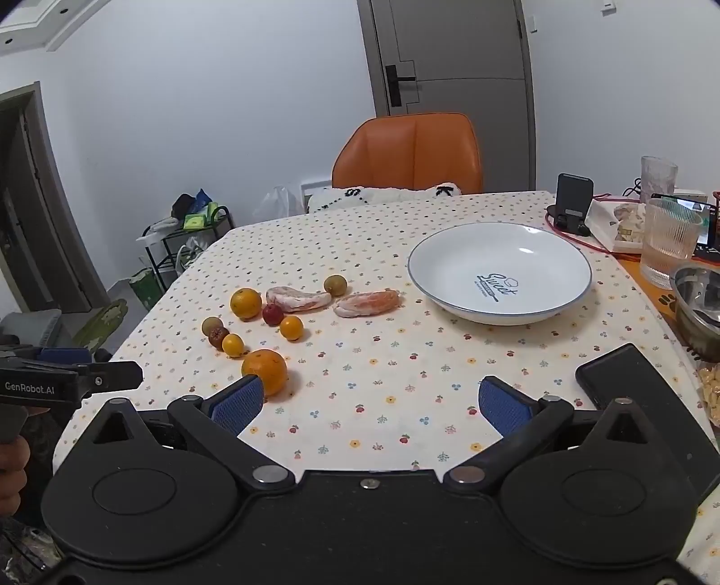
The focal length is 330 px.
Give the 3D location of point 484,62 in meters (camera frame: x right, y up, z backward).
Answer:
(0.605, 1.248, -1.388)

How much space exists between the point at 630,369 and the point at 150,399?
1.533 feet

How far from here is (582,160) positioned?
1145 millimetres

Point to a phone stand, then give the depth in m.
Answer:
[573, 203], 0.463 m

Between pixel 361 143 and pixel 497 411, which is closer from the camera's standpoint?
pixel 497 411

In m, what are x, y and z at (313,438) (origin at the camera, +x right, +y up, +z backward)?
(-0.044, -0.109, -0.242)

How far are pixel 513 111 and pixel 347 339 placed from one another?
1.791 metres

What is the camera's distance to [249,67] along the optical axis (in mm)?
1465

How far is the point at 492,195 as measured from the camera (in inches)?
25.07

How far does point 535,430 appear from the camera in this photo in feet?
0.232

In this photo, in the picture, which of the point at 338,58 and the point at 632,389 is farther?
the point at 338,58

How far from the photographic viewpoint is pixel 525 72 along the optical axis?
138.2 centimetres

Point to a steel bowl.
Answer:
(700, 306)

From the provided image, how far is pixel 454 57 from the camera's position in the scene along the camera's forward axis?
4.577ft

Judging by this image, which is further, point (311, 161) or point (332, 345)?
point (311, 161)

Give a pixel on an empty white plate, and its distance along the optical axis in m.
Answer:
(500, 272), 0.384 m

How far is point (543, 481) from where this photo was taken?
0.050 meters

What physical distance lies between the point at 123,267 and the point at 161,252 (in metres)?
0.636

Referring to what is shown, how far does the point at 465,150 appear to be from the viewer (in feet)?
2.595

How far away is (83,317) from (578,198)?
3249mm

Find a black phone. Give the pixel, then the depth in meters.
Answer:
(630,383), 0.207 meters

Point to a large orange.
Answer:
(266, 371)
